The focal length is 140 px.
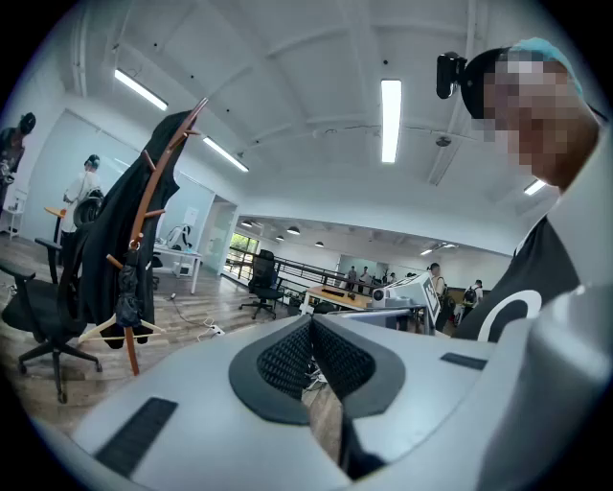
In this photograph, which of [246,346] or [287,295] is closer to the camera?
[246,346]

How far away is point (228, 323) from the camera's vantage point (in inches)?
68.25

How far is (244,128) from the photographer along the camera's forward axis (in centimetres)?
269.7

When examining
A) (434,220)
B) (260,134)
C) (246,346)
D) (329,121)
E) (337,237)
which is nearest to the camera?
(246,346)

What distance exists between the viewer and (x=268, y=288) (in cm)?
263.5

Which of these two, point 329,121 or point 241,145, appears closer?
point 329,121

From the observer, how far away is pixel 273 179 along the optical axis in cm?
416.8

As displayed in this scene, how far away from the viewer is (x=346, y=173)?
335.8 centimetres

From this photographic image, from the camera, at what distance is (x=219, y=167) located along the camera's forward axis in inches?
140.45

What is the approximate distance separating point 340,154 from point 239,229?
409.9 centimetres

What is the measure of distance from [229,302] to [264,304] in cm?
70.3

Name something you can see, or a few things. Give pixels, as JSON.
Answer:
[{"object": "umbrella", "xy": [127, 299]}, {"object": "stand", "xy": [131, 349]}]

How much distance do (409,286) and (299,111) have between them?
10.653 feet

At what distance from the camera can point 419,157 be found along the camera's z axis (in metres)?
2.249

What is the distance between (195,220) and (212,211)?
1.336m

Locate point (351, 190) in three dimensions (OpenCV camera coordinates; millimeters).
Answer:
(1036, -1282, 3268)

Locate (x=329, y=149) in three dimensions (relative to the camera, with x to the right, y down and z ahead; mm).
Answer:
(481, -2145, 2914)

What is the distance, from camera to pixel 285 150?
3201 millimetres
